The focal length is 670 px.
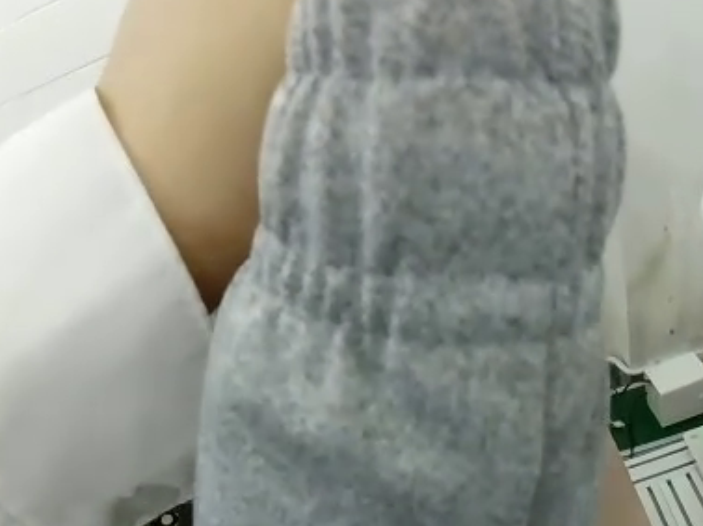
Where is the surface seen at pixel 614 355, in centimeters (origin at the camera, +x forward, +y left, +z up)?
(192.3, -80.2, -27.0)

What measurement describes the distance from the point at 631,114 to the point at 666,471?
1109 millimetres

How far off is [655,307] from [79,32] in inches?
69.94

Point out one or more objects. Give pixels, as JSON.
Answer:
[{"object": "training pants", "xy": [421, 407]}]

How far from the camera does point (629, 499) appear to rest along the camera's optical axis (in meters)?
0.635

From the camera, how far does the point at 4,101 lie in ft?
5.331

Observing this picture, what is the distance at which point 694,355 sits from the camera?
164.8 centimetres

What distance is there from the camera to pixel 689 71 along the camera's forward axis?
1.599 m

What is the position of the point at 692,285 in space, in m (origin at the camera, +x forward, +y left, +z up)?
(1.832, -1.021, -0.053)

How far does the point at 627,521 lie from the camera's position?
610 millimetres

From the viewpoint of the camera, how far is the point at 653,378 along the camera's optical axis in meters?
1.626

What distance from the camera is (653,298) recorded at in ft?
6.065

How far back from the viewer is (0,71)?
1595mm
